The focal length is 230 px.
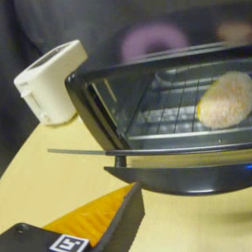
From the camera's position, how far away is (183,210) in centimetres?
28.4

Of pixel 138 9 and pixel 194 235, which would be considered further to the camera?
pixel 138 9

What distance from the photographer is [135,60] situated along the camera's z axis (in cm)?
22.2

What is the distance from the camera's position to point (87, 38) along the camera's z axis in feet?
2.601

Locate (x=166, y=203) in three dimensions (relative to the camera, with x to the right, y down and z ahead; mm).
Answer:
(48, 125, 305)

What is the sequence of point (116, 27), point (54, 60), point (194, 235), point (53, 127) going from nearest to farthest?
1. point (194, 235)
2. point (54, 60)
3. point (53, 127)
4. point (116, 27)

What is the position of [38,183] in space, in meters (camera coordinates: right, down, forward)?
(-0.199, 0.142, 0.467)

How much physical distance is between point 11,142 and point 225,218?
93.4 cm

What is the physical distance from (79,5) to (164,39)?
613 millimetres

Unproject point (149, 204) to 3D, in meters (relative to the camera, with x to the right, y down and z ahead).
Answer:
(0.026, 0.129, 0.316)

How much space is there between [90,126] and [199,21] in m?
0.213

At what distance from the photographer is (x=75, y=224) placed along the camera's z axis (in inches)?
4.17

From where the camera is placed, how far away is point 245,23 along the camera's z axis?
0.682 feet

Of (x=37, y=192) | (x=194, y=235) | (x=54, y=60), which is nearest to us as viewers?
(x=194, y=235)

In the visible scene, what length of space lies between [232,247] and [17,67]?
3.073 ft

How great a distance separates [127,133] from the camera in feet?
1.069

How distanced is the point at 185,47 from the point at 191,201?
0.731 feet

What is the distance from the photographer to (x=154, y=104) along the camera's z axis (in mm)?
378

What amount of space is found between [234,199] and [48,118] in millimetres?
491

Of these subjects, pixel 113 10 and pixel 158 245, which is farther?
pixel 113 10

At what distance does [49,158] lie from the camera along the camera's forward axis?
20.12 inches

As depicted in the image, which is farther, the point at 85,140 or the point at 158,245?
the point at 85,140

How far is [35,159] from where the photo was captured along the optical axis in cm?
54.1
